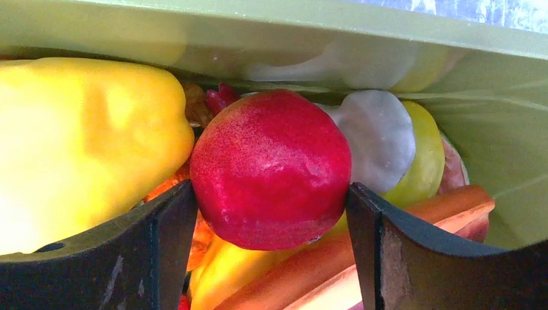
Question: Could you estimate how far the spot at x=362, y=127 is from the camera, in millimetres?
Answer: 179 millimetres

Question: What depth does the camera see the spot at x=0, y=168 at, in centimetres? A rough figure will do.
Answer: 9 centimetres

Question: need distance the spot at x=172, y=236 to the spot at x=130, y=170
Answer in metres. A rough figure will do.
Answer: 0.03 metres

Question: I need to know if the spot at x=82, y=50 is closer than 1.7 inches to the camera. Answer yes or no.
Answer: No

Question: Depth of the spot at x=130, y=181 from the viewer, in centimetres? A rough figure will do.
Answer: 12 centimetres

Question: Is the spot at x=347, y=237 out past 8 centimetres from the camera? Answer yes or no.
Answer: Yes

